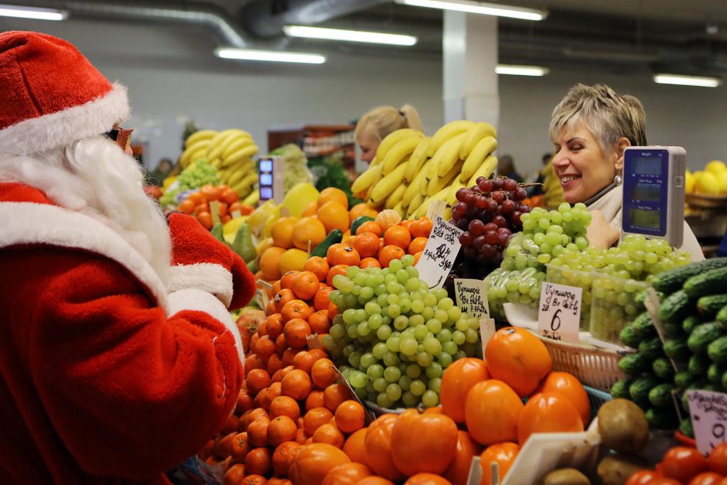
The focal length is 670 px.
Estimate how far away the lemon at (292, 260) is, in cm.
289.3
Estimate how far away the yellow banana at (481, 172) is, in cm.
284.2
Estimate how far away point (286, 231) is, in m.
3.021
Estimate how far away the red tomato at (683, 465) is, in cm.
104.8
